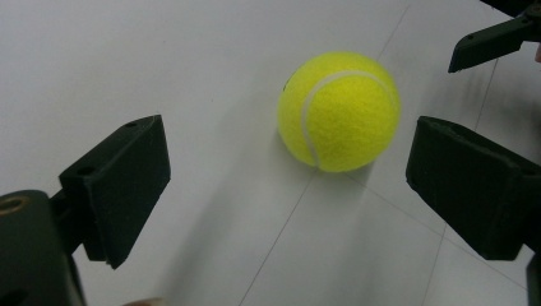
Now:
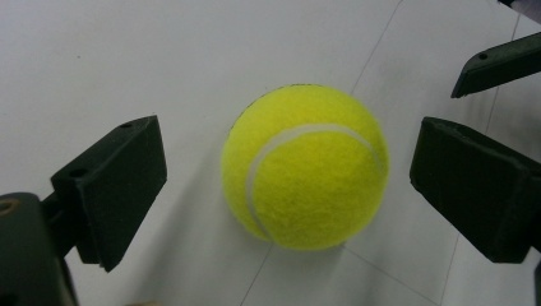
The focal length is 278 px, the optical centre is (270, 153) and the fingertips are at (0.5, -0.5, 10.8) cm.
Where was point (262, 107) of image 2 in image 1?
[311, 63]
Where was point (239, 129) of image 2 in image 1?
[295, 79]
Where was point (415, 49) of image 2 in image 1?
[421, 42]
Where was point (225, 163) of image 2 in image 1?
[283, 103]
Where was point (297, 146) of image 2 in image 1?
[338, 83]
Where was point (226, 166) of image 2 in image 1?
[285, 104]
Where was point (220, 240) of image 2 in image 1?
[270, 173]
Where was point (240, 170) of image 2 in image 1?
[297, 103]
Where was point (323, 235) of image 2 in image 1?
[354, 147]
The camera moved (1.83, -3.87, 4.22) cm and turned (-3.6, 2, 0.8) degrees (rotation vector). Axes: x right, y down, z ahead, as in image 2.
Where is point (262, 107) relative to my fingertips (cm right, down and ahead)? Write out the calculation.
Match in image 1: (311, 63)
Lens distortion: small
With the camera's turn undone = (311, 63) rotated by (3.6, -2, -0.8) degrees = (301, 43)
Disparity in y = 43 - 107 = -64 px
Pixels from centre = 43 - 153 = -110 px
Depth = (focal length * move down - pixels from centre * move ahead) / disparity = (278 * (-3.87) - (-110) * 4.22) / (-64) = (-1075.86 - (-464.2)) / (-64) = -611.66 / (-64) = 9.6 cm
Right of the camera = (x - centre x) * depth / focal length = (262 - 270) * 9.6 / 278 = -0.3 cm
Down from the camera = (y - centre y) * depth / focal length = (107 - 153) * 9.6 / 278 = -1.6 cm
From the fingertips = (right, down, depth) - fingertips = (-0.3, -1.6, 9.6) - (0.5, -0.5, 10.8) = (-0.8, -1.1, -1.2) cm
Between the fingers? maybe
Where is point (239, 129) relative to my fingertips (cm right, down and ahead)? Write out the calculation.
Match in image 1: (295, 79)
Lens distortion: small
With the camera's turn undone = (295, 79) rotated by (3.6, -2, -0.8) degrees = (284, 60)
Disparity in y = 60 - 129 = -69 px
Pixels from centre = 60 - 153 = -93 px
Depth = (focal length * move down - pixels from centre * move ahead) / disparity = (278 * (-3.87) - (-93) * 4.22) / (-69) = (-1075.86 - (-392.46)) / (-69) = -683.4 / (-69) = 9.9 cm
Right of the camera = (x - centre x) * depth / focal length = (239 - 270) * 9.9 / 278 = -1.1 cm
Down from the camera = (y - centre y) * depth / focal length = (129 - 153) * 9.9 / 278 = -0.9 cm
From the fingertips = (right, down, depth) - fingertips = (-1.1, -0.9, 9.9) - (0.5, -0.5, 10.8) = (-1.6, -0.4, -0.9) cm
Between the fingers? yes
